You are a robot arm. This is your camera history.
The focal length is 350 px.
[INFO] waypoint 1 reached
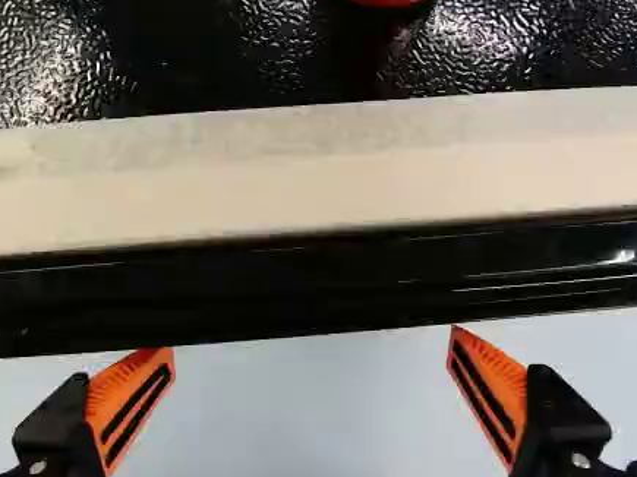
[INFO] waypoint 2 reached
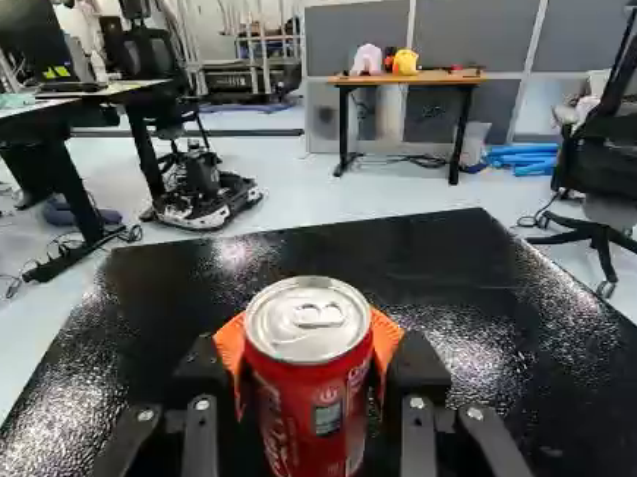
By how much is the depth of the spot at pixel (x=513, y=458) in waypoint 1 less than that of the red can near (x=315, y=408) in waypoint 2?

2.3 cm

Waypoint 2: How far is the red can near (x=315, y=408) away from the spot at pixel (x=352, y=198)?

Roughly 241.0 cm

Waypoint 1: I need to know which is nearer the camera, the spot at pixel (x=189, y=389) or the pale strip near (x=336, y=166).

The pale strip near (x=336, y=166)

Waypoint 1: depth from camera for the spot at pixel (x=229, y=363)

Roughly 88.3 cm

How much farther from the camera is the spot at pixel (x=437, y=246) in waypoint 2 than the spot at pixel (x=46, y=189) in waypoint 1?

26.0 cm

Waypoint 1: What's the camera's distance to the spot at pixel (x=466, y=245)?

Roughly 14.4 cm

